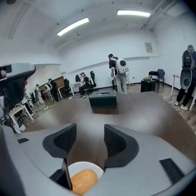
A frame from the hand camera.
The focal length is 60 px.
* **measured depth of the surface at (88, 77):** 2.97m
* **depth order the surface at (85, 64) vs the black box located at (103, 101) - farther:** the surface at (85, 64)
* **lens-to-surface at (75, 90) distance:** 4.04m
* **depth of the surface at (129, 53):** 2.60m
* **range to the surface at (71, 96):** 3.52m
